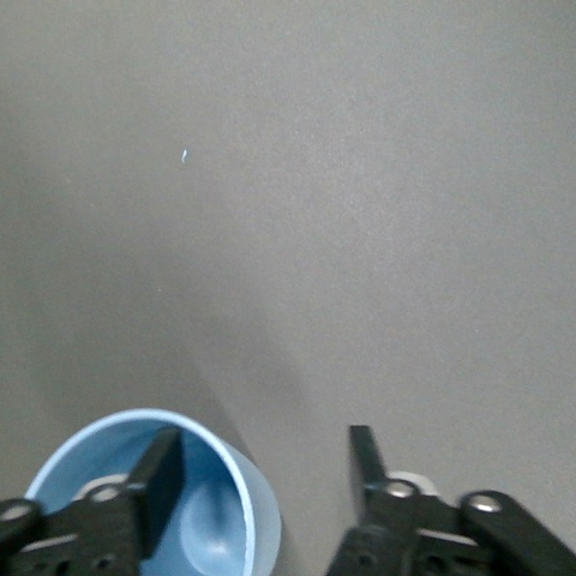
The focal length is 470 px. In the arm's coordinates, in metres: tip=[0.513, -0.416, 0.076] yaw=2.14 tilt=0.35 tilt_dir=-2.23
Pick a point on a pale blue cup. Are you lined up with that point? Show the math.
Pale blue cup: pixel (223, 531)
Going straight down, the gripper lands at: (295, 449)
Gap right in the picture ≈ -0.034 m
Gap up in the picture ≈ -0.036 m
Picture right, in the arm's axes = (cos(yaw), sin(yaw)) = (cos(2.14), sin(2.14)) = (-0.539, 0.842)
Picture up, in the arm's axes = (-sin(yaw), cos(yaw)) = (-0.842, -0.539)
Move = gap right × picture right + gap up × picture up = -0.034 × (-0.539, 0.842) + (-0.036) × (-0.842, -0.539) = (0.049, -0.009) m
Target = tip + move = (0.513, -0.416) + (0.049, -0.009) = (0.562, -0.425) m
Distance to move = √(0.049² + (-0.009)²) = 0.050 m
Lined up (within 0.02 m)? 0.050 ≥ 0.02, so no
